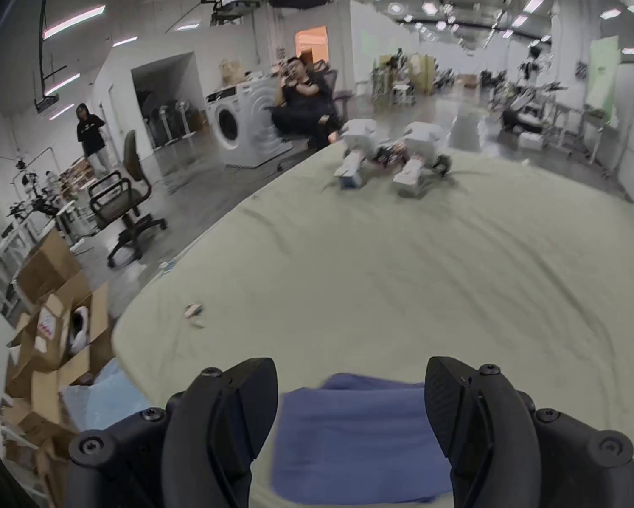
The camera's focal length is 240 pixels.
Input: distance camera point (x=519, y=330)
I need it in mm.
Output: Close to 258 millimeters.
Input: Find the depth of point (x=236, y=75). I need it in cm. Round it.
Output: Its depth is about 173 centimeters.
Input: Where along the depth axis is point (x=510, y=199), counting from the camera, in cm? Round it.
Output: I'd say 51 centimeters.
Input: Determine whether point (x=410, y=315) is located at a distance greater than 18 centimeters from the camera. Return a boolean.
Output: true
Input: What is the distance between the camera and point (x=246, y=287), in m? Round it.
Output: Somewhere near 0.42 meters.
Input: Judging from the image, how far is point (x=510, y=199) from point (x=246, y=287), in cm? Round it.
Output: The distance is about 70 centimeters.
